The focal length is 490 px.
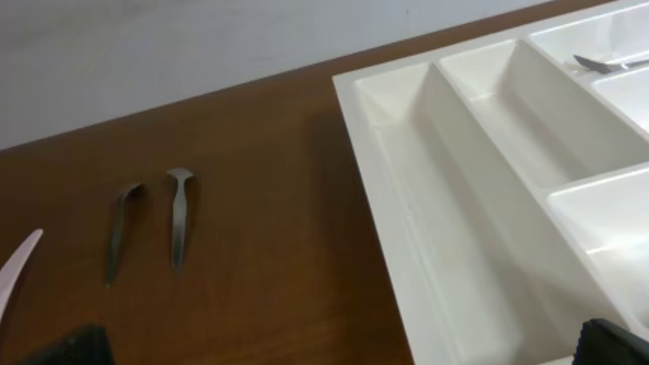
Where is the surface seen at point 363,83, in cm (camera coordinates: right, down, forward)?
(3.6, -9.0, 44.2)

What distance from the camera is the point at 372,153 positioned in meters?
0.35

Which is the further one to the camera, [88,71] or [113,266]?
[88,71]

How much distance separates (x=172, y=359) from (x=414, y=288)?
164 mm

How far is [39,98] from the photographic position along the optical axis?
0.61 meters

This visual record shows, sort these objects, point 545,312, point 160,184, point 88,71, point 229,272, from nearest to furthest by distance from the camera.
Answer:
point 545,312
point 229,272
point 160,184
point 88,71

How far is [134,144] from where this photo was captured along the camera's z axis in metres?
0.56

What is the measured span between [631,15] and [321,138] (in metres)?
0.31

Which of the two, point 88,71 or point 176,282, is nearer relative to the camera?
point 176,282

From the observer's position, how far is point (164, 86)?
0.62 meters

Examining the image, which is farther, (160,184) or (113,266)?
(160,184)

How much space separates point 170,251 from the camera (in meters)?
0.40

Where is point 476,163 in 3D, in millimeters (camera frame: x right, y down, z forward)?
(112, -14, 353)

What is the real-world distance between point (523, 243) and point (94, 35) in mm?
524

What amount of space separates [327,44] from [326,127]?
16.7 centimetres

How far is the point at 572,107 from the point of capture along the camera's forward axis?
0.36m

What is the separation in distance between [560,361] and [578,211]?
0.11 meters

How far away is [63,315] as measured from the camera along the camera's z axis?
366 millimetres

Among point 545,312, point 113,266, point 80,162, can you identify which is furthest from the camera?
point 80,162

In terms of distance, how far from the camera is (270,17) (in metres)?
0.58

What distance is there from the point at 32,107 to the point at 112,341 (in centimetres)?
40.9

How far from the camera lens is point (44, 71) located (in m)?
0.59

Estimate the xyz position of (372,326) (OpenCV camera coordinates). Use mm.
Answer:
(29, 86, 292)
